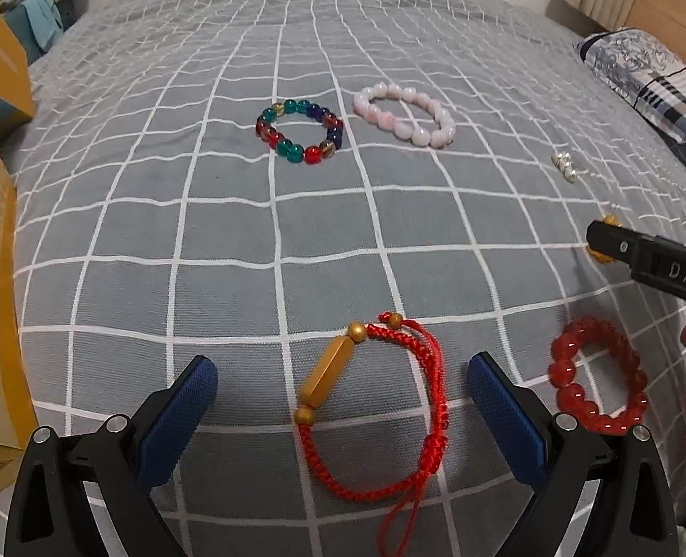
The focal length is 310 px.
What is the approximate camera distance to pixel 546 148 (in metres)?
0.216

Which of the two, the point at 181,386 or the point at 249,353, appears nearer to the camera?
the point at 181,386

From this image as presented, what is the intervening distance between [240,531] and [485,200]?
0.201m

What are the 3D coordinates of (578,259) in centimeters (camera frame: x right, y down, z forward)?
(14.9, -1.1, 15.7)

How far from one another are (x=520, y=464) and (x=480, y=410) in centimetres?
3.4

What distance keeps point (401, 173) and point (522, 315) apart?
100mm

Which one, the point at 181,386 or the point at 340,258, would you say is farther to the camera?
the point at 340,258

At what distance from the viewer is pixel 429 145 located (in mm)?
185

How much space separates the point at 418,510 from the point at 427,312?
0.082m

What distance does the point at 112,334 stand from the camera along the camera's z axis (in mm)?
105

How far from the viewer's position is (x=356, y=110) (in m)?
0.192

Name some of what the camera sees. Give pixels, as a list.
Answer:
- red cord bracelet (377, 414)

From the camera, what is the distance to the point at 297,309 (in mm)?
127

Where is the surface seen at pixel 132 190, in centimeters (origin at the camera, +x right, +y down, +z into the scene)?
(-11.8, -4.9, 14.2)

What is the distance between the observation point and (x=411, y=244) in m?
0.146

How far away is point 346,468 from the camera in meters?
0.097

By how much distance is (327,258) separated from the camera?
14.0 cm

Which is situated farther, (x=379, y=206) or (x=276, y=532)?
(x=379, y=206)
